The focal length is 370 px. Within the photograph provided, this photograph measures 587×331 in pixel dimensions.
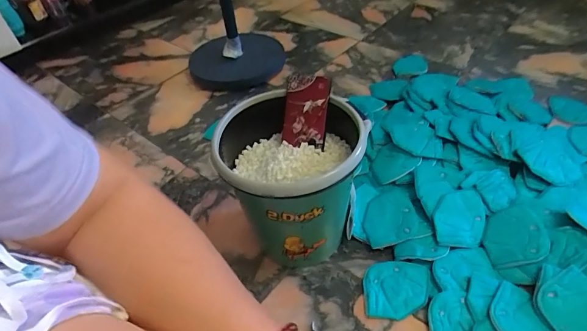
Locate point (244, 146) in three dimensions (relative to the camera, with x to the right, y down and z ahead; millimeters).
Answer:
(-90, -35, 675)

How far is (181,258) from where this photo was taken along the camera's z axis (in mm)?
281

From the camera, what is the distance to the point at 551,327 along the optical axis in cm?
58.1

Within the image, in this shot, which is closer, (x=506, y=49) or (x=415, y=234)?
(x=415, y=234)

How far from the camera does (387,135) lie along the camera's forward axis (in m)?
0.877

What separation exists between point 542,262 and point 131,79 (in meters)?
1.306

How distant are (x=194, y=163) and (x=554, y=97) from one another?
0.991m

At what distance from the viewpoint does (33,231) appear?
0.816 ft

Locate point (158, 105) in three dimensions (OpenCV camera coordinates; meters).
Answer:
(-0.443, -0.196, 1.211)

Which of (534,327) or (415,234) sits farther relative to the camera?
(415,234)

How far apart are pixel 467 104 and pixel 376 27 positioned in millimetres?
563

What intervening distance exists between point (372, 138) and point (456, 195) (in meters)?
0.237

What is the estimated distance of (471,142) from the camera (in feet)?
2.717

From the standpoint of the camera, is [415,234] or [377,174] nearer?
[415,234]

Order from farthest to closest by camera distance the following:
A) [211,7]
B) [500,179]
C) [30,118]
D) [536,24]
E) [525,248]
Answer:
[211,7] > [536,24] > [500,179] > [525,248] > [30,118]

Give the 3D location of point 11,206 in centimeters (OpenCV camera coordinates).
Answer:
(-17.3, 2.5, 22.5)

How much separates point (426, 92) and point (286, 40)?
58.9 cm

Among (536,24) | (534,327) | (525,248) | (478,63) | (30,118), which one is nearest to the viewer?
(30,118)

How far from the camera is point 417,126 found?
2.879ft

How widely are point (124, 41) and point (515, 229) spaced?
4.832 feet

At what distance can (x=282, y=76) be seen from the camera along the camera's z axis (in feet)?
3.860

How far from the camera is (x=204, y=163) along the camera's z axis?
0.973 metres

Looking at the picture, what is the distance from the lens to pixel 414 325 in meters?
0.620
